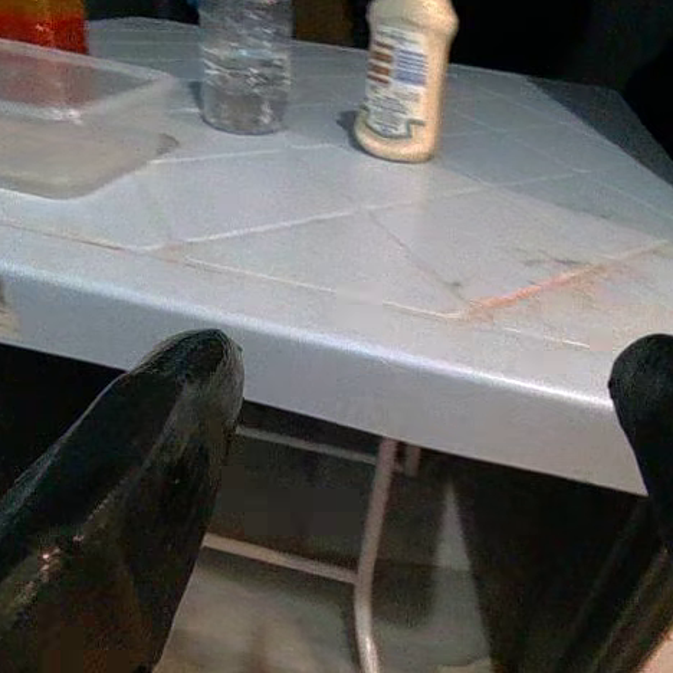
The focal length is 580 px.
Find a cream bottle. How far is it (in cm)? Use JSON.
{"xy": [406, 69], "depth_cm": 36.8}
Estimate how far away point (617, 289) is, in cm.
27.5
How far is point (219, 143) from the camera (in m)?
0.392
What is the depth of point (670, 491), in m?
0.083
